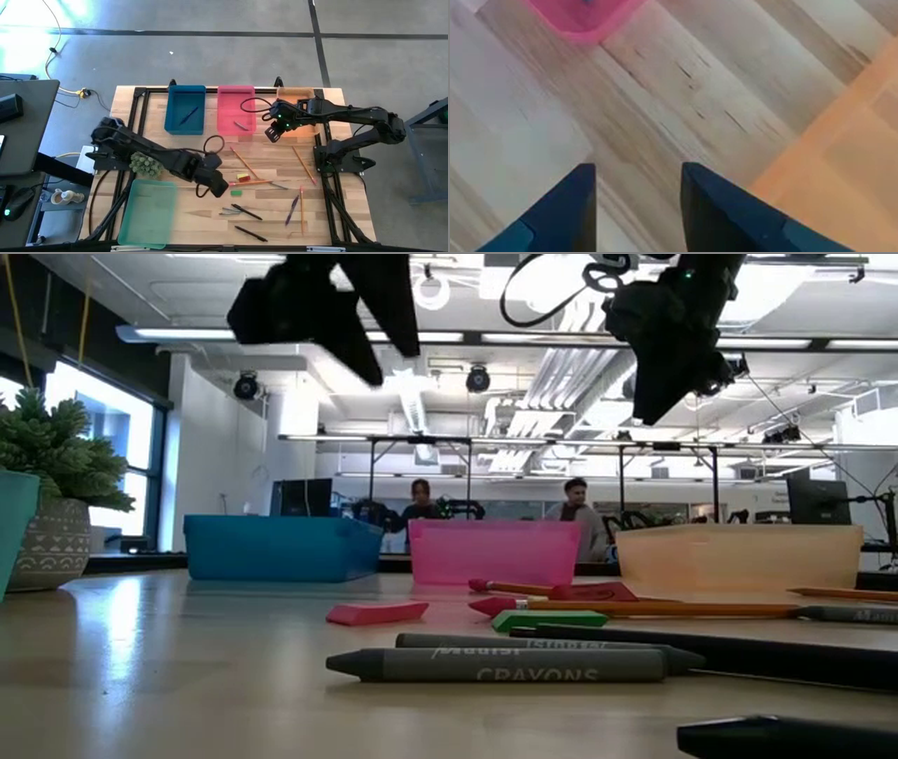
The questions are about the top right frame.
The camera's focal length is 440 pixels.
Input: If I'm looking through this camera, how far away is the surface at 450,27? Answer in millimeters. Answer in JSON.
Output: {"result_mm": 267}
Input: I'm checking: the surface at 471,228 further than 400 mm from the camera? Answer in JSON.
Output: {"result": false}
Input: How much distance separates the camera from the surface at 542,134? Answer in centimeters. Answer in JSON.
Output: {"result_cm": 27.1}
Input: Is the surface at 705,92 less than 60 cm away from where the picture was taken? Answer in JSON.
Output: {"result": true}
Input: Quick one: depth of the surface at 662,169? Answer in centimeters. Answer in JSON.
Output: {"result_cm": 28.0}
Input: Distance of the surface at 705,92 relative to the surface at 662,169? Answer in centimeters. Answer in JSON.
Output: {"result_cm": 5.5}
